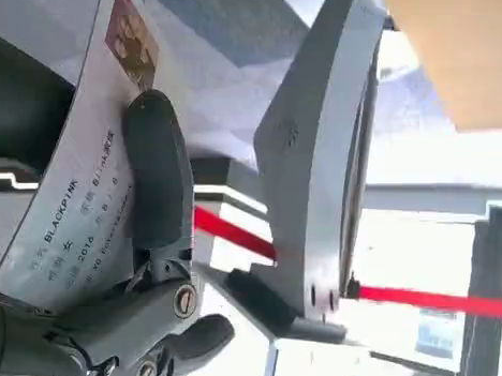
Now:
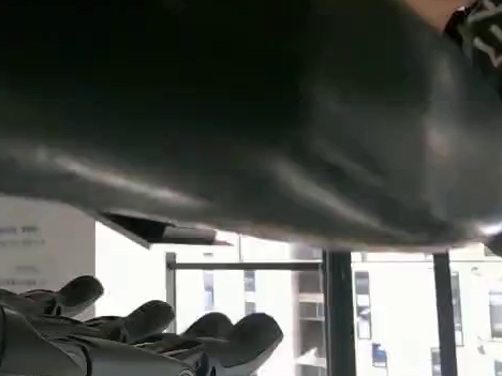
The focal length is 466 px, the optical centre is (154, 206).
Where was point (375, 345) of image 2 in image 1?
out of view
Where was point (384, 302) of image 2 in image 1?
out of view
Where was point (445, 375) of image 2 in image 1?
out of view
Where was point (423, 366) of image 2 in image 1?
out of view
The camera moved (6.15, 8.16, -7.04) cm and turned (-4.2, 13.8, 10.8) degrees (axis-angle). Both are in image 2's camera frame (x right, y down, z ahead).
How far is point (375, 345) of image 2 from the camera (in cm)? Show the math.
Same point in image 1: out of view, so can't triangulate
Estimated depth ≈ 311.2 cm
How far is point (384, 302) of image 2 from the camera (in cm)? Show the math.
Same point in image 1: out of view, so can't triangulate
Estimated depth ≈ 312.8 cm
